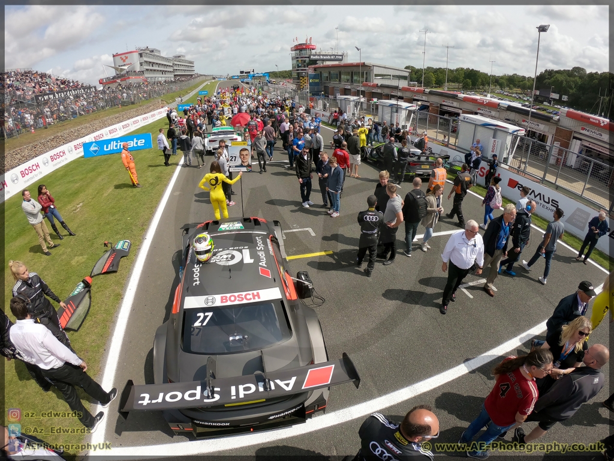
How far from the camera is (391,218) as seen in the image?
22.9 ft

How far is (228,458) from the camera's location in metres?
3.71

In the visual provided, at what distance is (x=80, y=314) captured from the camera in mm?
5855

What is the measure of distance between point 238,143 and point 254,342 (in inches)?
339

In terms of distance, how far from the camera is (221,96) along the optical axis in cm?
4600

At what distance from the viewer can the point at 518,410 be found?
10.6 feet

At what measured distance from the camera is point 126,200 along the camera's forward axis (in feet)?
38.6

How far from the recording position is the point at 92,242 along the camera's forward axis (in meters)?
8.85

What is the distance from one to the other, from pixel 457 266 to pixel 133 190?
12.3 metres

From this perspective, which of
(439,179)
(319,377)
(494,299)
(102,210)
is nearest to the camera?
(319,377)

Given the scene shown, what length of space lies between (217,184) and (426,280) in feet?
18.2

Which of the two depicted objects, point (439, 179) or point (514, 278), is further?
point (439, 179)

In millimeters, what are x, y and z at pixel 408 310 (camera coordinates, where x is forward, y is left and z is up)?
(6160, -1952, -1535)

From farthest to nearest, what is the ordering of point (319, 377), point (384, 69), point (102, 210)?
point (384, 69) → point (102, 210) → point (319, 377)

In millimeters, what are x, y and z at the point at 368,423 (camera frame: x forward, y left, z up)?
(2721, -525, -1645)

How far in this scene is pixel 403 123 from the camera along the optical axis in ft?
80.9

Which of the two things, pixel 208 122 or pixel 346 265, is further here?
pixel 208 122

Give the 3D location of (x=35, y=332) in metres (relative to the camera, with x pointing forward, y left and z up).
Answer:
(3.56, 3.04, -1.14)

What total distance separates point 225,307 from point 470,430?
3.25 metres

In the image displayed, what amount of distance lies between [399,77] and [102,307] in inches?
3070

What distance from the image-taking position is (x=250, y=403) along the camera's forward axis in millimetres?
3459

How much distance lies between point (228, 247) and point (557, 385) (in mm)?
4509

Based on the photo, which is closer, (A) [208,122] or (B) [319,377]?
(B) [319,377]
